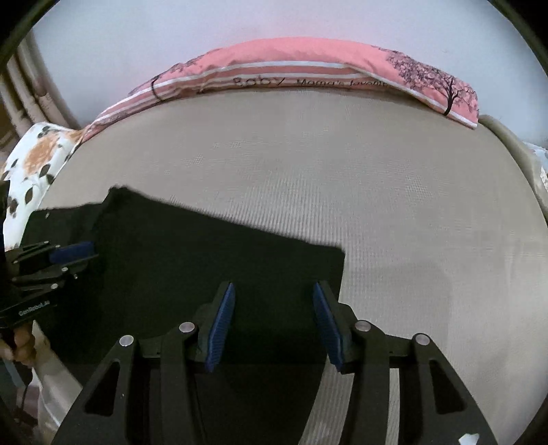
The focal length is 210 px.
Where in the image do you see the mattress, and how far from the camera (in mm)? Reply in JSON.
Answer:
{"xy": [411, 205], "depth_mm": 168}

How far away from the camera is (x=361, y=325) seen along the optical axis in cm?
7.5

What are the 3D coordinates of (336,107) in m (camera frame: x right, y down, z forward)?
(0.094, -0.185, 0.262)

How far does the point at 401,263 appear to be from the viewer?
0.141 metres

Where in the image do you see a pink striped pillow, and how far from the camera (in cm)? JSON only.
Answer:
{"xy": [308, 72], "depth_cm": 26.5}

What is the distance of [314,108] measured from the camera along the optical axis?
264 millimetres

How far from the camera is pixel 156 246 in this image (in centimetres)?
17.1

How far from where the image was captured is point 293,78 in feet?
0.929

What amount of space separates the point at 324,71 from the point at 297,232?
0.278m

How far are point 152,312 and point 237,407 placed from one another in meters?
0.097

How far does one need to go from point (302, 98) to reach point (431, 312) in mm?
328

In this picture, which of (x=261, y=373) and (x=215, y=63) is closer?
(x=261, y=373)

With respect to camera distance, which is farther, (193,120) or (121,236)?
(193,120)

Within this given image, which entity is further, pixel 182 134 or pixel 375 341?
pixel 182 134

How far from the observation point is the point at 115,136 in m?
0.347

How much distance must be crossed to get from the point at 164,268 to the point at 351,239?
0.507ft

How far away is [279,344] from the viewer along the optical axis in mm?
121

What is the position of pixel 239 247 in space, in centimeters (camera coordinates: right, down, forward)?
(-2.6, 1.2, 16.1)

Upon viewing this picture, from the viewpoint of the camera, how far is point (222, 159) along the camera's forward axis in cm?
22.8

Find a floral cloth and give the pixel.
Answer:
(34, 161)
